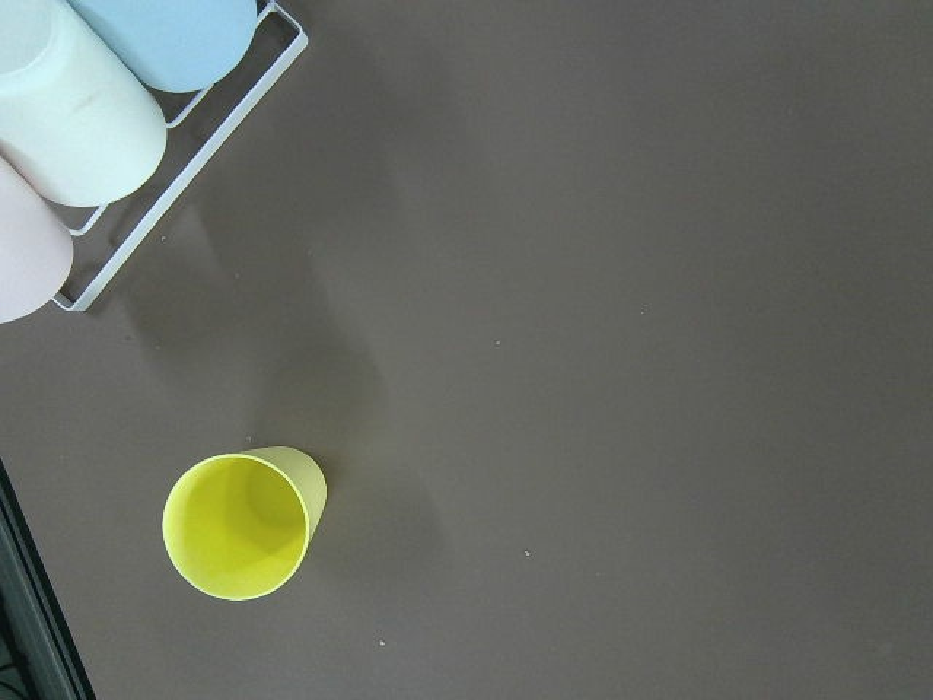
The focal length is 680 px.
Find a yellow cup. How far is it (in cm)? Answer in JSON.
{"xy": [241, 516], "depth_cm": 40.6}
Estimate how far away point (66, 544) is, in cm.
42.9
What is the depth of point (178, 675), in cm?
43.0
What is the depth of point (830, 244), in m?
0.409
